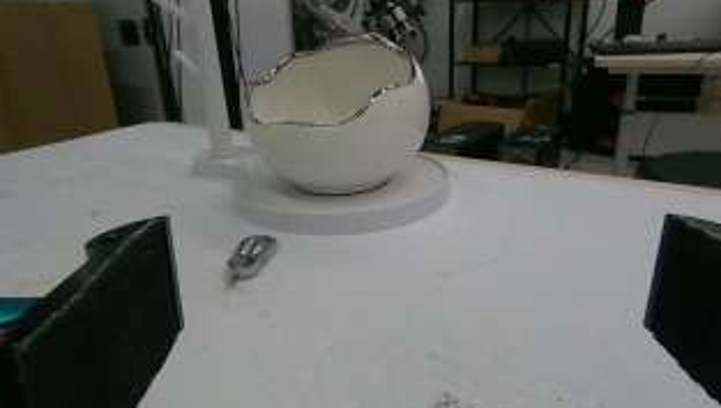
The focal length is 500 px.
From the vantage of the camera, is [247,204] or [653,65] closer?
[247,204]

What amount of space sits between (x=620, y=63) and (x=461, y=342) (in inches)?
49.28

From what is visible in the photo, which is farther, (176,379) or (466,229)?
(466,229)

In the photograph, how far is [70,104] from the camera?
2096 mm

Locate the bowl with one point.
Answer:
[335,114]

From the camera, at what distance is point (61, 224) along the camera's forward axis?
0.370 meters

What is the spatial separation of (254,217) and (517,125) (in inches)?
89.91

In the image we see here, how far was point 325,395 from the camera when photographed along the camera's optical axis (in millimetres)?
190

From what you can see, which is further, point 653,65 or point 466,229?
point 653,65

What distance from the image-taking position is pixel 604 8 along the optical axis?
2807mm

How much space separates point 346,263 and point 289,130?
95 millimetres

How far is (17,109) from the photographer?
1933 millimetres

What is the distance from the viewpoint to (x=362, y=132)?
12.49 inches

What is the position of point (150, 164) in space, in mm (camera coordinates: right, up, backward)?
(-218, 41, -520)

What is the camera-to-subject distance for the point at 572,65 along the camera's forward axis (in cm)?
283.6

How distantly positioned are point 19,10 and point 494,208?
217.2cm

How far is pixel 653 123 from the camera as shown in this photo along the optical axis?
5.320 ft

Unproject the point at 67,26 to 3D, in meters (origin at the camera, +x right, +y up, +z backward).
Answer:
(-1.182, 0.717, -2.023)
